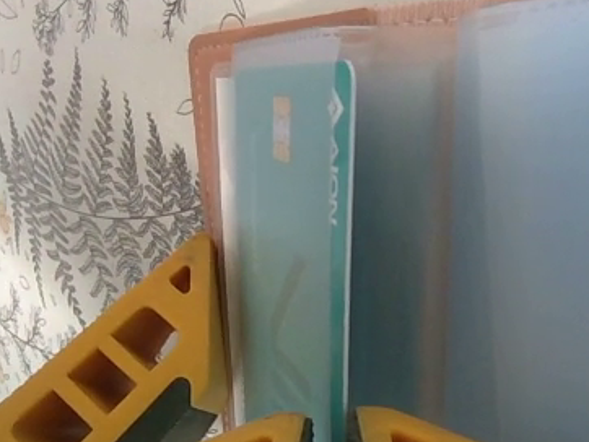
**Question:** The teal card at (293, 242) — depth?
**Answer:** 113 millimetres

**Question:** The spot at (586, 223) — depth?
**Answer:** 84 millimetres

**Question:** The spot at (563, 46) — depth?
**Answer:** 84 millimetres

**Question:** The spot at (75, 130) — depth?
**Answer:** 206 millimetres

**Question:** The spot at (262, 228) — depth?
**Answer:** 123 millimetres

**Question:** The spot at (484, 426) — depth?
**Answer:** 105 millimetres

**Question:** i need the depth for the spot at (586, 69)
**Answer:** 82 millimetres

